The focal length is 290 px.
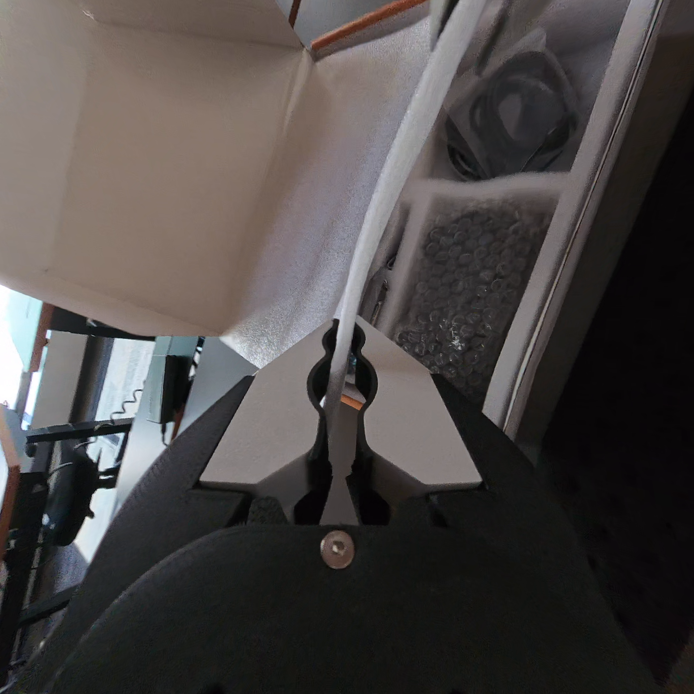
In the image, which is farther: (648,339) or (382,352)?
(648,339)

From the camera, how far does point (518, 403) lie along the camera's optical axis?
22.7 cm

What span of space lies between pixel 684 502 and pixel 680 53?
0.31 meters

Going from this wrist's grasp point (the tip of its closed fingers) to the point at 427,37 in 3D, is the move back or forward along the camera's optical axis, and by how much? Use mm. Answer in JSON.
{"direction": "forward", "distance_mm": 92}

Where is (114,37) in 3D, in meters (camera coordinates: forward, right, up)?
(0.351, -0.281, 0.373)

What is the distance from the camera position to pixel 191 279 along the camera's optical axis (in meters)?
0.34

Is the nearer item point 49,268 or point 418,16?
point 418,16

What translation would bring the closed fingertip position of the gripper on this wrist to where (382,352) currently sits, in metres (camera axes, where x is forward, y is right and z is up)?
(-0.046, 0.013, -0.017)

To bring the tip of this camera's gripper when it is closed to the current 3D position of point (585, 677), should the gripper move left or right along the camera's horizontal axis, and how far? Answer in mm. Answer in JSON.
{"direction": "right", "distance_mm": 31}

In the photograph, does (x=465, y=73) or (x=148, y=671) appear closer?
(x=148, y=671)

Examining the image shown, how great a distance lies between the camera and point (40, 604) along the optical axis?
153.4cm

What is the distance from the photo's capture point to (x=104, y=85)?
1.167 ft

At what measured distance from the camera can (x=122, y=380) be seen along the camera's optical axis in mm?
2303

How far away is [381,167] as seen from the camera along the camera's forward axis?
0.25 meters

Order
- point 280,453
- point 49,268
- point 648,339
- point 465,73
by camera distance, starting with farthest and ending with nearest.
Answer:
1. point 49,268
2. point 465,73
3. point 648,339
4. point 280,453

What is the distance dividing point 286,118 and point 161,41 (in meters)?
0.19

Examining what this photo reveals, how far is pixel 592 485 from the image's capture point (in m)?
0.20

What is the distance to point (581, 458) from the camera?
20.1 centimetres

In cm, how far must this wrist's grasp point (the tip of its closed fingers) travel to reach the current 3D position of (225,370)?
37.2

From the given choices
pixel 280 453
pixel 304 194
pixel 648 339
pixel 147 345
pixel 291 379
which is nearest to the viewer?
pixel 280 453

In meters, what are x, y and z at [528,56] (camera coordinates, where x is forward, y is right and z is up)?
(0.209, 0.130, 0.209)

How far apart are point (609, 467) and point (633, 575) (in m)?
0.06

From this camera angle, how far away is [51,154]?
35.6 centimetres

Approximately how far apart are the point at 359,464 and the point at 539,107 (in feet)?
0.89

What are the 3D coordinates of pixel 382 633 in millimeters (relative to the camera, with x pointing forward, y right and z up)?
(41, 5, -41)

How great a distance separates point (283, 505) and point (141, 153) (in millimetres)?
450

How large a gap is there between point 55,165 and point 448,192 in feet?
1.55
